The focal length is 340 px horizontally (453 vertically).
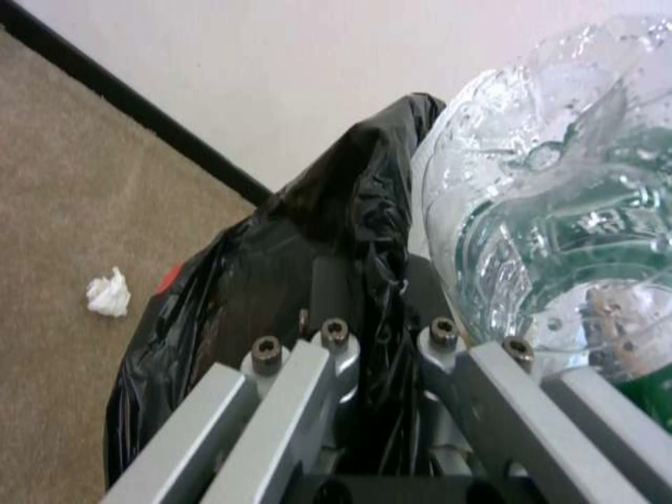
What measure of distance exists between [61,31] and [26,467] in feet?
1.962

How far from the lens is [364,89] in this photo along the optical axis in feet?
2.480

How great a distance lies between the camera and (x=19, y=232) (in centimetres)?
50.5

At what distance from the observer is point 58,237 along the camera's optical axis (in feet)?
1.754

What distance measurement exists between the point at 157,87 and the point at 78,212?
0.265 metres

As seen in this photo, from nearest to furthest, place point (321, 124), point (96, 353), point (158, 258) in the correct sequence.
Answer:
point (96, 353) < point (158, 258) < point (321, 124)

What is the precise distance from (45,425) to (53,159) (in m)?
0.350

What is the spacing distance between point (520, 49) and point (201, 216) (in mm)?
747

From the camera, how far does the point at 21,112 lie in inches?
23.22

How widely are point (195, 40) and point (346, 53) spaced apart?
0.308m

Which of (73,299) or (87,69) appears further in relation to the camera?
(87,69)

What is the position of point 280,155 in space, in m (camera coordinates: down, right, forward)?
(-0.173, -0.128, 0.826)

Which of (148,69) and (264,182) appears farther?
(264,182)

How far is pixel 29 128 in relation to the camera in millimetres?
585

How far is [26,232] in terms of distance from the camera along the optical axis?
0.511 m

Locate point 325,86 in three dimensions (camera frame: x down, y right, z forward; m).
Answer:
(-0.271, -0.017, 0.746)

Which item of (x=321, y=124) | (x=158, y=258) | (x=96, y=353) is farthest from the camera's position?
(x=321, y=124)

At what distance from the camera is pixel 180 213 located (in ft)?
2.368

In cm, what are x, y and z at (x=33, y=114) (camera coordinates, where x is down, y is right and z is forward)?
(-18.2, -53.7, 60.0)

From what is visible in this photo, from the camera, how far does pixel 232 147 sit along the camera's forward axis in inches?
31.64

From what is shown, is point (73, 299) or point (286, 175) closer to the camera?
point (73, 299)

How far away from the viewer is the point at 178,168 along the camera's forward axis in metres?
0.770

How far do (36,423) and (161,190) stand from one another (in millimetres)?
388
